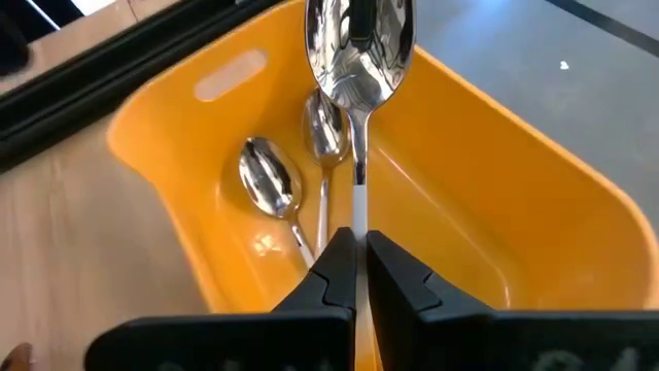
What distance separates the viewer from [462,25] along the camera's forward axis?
9.90 inches

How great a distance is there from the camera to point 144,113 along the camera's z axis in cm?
17.1

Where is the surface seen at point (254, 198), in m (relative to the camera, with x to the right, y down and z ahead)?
(-0.047, 0.007, 0.195)

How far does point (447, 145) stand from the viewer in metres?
0.161

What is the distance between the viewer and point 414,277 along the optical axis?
72 mm

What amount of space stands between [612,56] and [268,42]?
21.8 cm

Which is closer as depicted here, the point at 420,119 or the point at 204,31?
the point at 420,119

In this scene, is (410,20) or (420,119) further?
(420,119)

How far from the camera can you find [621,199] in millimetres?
98

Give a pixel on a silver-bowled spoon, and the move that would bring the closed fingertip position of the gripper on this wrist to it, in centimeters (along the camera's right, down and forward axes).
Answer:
(358, 46), offset (-0.3, -6.2, -0.4)

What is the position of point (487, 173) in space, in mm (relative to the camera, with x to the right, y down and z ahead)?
(67, -5, 147)

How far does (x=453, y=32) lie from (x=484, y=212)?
154 millimetres

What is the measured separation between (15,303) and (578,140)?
0.364 metres

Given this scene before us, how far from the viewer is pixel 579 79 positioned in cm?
21.1

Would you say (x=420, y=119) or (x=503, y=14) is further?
(x=503, y=14)

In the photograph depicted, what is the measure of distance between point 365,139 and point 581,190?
0.074 m

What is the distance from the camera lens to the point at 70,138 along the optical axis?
279mm

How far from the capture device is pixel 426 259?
177 mm

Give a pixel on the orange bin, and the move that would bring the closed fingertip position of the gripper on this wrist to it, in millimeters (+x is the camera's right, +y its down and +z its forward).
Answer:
(484, 196), offset (61, -13, 50)
